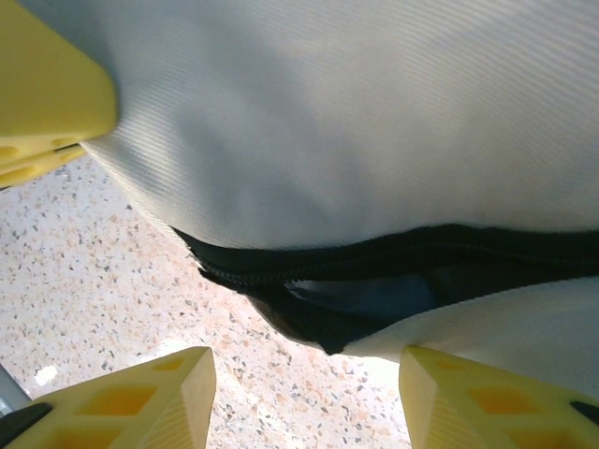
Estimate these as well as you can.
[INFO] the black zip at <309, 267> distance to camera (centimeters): 9.9
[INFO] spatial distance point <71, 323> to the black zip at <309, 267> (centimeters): 15.9
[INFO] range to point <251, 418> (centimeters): 15.5
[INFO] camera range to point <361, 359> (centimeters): 13.1
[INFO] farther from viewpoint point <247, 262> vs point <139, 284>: point <139, 284>
